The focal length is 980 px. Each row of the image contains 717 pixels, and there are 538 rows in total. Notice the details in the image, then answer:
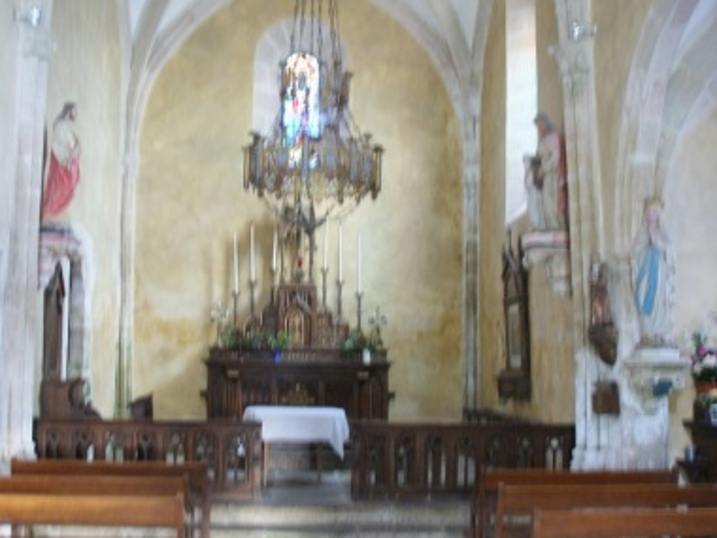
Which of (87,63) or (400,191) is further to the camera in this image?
(400,191)

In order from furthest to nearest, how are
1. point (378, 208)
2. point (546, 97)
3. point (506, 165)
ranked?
point (378, 208), point (506, 165), point (546, 97)

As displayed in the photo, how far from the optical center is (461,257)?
53.5 ft

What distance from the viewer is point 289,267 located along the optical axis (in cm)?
1552

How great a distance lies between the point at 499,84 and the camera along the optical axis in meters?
14.2

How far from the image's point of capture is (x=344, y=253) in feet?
52.8

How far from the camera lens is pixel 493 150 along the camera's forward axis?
14.8m

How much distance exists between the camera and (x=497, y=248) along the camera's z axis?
14.6 meters

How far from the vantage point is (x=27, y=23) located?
9.76 metres

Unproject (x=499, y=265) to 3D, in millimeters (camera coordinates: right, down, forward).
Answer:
(2045, -54, 14378)

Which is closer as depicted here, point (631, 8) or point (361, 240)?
point (631, 8)

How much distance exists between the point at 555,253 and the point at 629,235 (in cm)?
111

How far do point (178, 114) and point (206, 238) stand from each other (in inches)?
84.8

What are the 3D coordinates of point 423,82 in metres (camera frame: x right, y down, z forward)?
(1.09, -3.13, 16.55)

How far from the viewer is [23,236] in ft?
31.4

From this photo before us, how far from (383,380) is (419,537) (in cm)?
590

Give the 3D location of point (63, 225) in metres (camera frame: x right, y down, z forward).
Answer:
(-3.08, -0.45, 10.15)

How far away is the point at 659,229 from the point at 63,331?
6.60 m

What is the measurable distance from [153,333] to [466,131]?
20.0 ft

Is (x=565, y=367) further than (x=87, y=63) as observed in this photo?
No

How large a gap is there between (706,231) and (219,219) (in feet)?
24.9

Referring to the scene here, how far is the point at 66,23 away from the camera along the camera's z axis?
1156cm

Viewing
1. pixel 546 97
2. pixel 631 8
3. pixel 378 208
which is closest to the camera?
pixel 631 8
